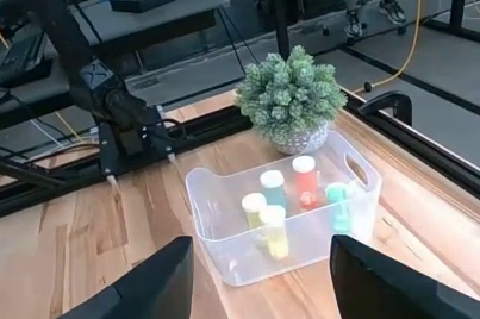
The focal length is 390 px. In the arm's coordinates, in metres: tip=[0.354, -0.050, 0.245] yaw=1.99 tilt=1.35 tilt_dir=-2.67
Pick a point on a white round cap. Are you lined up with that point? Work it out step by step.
White round cap: pixel (253, 201)
Going straight down, the gripper lands: below the picture
Gap right in the picture ≈ -0.025 m
Gap up in the picture ≈ 0.259 m
Picture right, in the arm's axes = (cos(yaw), sin(yaw)) = (cos(1.99), sin(1.99)) = (-0.407, 0.913)
Picture up, in the arm's axes = (-sin(yaw), cos(yaw)) = (-0.913, -0.407)
Move = gap right × picture right + gap up × picture up = -0.025 × (-0.407, 0.913) + 0.259 × (-0.913, -0.407) = (-0.226, -0.128) m
Target = tip + move = (0.354, -0.050) + (-0.226, -0.128) = (0.128, -0.178) m
Length of the move = √((-0.226)² + (-0.128)²) = 0.260 m
Lined up (within 0.02 m)? 0.260 ≥ 0.02, so no
